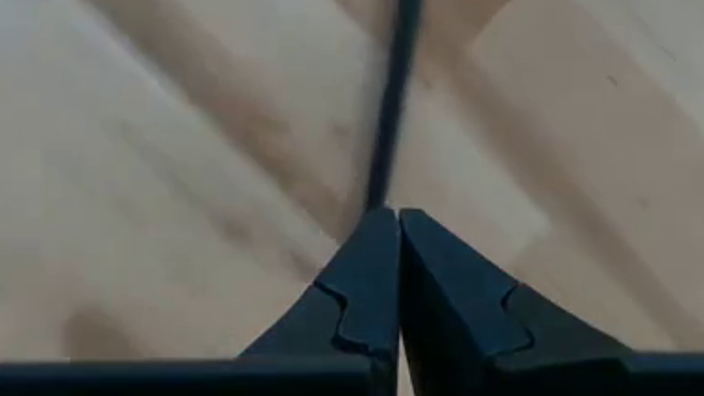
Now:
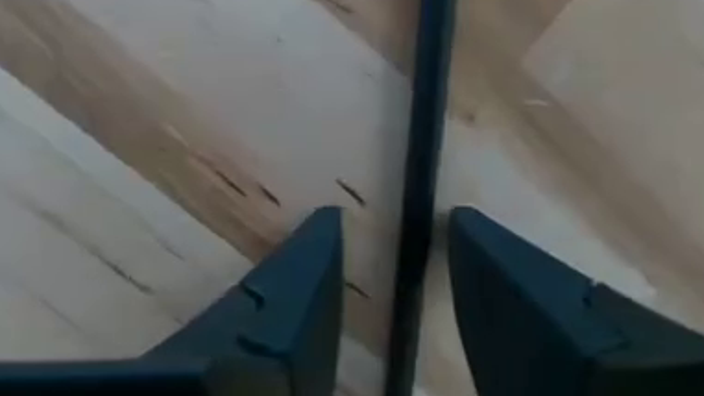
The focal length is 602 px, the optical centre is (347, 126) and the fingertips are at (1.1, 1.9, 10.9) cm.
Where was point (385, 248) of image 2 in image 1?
[360, 167]
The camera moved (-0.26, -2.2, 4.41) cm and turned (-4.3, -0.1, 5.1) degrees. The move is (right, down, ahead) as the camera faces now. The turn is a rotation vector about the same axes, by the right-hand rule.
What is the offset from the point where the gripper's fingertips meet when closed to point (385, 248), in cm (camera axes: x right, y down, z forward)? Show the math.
Same point in image 1: (360, 167)
Lens distortion: small
With the camera's turn undone = (360, 167) rotated by (4.3, 0.1, -5.1) degrees = (363, 120)
Disparity in y = 120 - 248 = -128 px
Pixels from centre = 120 - 126 = -6 px
Depth = (focal length · move down - pixels from centre · move ahead) / disparity = (602 · (-2.2) - (-6) · 4.41) / (-128) = (-1324.4 - (-26.46)) / (-128) = -1297.94 / (-128) = 10.1 cm
Right of the camera = (x - centre x) · depth / focal length = (385 - 347) · 10.1 / 602 = 0.6 cm
Down from the camera = (y - centre y) · depth / focal length = (248 - 126) · 10.1 / 602 = 2.0 cm
Offset = (right, down, depth) - fingertips = (0.6, 2.0, 10.1) - (1.1, 1.9, 10.9) = (-0.5, 0.1, -0.8) cm
Between the fingers? yes
